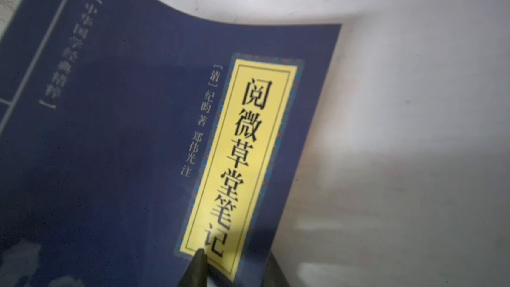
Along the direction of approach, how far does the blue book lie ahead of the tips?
0.024 m.

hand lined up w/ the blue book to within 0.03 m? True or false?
False.

